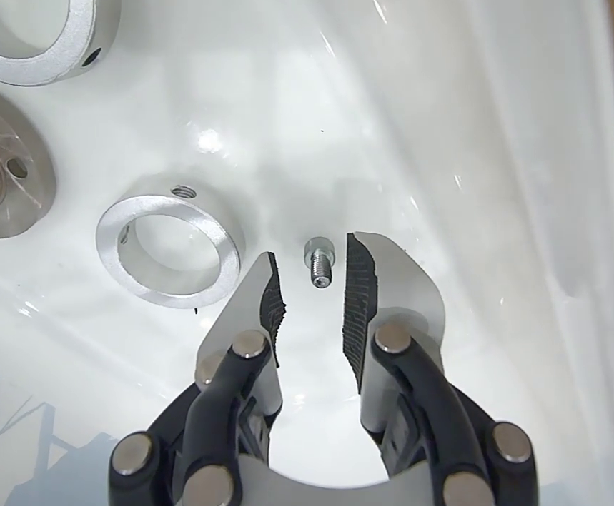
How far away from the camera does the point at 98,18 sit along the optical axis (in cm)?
8.8

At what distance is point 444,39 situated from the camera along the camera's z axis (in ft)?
0.320

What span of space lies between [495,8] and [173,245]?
0.137 m

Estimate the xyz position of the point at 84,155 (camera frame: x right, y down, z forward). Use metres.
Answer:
(-0.076, -0.033, 0.122)

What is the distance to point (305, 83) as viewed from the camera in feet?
0.348

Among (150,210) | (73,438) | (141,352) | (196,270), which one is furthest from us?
(73,438)

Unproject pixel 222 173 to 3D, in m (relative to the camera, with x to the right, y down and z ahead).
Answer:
(-0.031, -0.028, 0.124)

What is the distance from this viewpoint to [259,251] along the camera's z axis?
0.469 feet

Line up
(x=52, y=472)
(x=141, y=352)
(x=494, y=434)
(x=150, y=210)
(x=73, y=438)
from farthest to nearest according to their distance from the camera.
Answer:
(x=52, y=472)
(x=73, y=438)
(x=141, y=352)
(x=150, y=210)
(x=494, y=434)

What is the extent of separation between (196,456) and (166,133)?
9.7 centimetres

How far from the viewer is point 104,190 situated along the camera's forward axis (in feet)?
0.425

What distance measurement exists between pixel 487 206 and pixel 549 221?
28 millimetres

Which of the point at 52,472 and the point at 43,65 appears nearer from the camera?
the point at 43,65

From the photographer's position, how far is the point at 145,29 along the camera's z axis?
0.326 feet

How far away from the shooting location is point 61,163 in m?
0.124

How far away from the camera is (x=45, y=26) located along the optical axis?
94 mm

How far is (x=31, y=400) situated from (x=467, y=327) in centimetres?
25.8

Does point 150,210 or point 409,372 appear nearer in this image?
point 409,372

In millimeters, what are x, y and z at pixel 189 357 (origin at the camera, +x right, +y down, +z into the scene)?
(-63, 55, 185)

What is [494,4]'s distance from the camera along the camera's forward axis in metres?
0.090

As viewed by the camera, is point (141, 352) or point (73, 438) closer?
point (141, 352)

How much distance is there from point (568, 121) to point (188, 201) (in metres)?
0.130

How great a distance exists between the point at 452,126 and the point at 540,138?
32 mm
